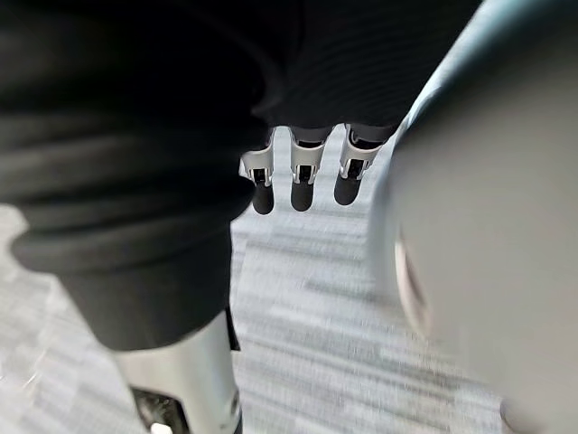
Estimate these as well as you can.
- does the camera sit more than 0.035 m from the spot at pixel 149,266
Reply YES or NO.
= YES
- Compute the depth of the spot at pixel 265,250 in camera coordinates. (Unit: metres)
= 0.659
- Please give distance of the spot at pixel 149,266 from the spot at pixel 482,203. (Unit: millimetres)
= 147
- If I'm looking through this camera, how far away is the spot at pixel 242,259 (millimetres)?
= 676
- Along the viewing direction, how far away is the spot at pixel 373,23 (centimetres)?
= 5.2
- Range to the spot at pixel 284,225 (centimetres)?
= 65.4
